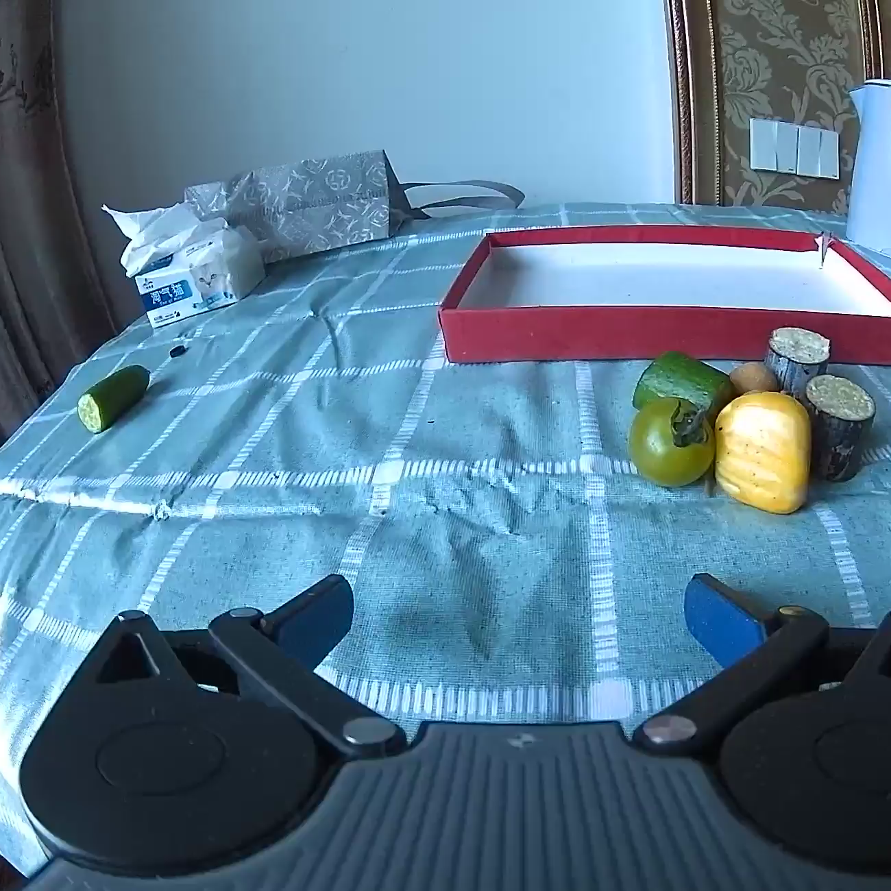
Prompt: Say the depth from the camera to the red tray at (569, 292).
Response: 36.6 centimeters

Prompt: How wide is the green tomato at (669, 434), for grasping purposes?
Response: 3.3 centimeters

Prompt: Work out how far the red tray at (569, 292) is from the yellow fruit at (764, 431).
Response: 23.0 centimeters

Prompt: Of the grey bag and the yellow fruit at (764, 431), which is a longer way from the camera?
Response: the grey bag

